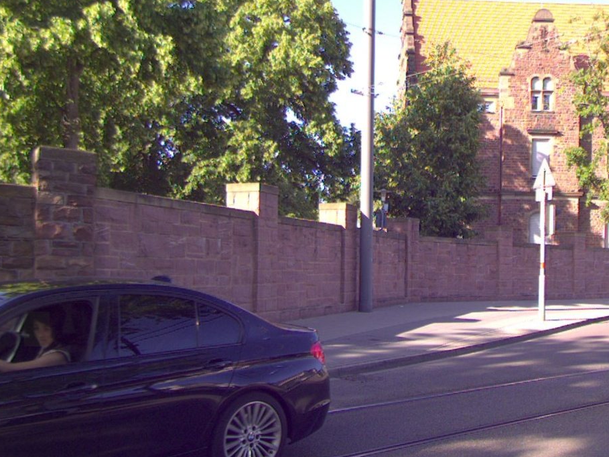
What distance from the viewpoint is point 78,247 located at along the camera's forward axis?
9.36 meters

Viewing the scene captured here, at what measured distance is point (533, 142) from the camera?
4270 cm

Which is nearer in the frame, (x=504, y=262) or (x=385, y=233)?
(x=385, y=233)

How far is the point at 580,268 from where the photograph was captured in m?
26.8

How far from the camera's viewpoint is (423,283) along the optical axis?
21.6 meters

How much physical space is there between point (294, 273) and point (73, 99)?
8817 mm

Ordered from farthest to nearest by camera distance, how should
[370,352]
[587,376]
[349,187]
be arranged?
[349,187]
[370,352]
[587,376]

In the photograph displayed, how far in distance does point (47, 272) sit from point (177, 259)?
2.29 meters

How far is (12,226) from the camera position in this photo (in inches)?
359

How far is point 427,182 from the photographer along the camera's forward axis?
84.9ft

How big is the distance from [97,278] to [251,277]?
394 cm

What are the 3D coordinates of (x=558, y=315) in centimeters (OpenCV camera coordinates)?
(662, 217, 1654)

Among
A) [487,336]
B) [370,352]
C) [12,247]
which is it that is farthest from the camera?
[487,336]

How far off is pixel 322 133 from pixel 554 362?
2365 centimetres

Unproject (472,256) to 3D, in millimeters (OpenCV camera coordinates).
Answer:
(5990, 970, 22990)

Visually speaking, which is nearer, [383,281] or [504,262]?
[383,281]

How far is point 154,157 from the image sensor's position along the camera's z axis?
1560 inches

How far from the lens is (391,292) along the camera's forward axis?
65.6 feet

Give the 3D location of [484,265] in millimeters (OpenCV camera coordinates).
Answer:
(6536, 1299, 23394)

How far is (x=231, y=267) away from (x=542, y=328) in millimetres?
7218

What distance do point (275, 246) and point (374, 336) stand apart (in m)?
3.30

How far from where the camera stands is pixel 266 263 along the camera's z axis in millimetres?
13422

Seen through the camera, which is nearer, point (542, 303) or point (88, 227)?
point (88, 227)
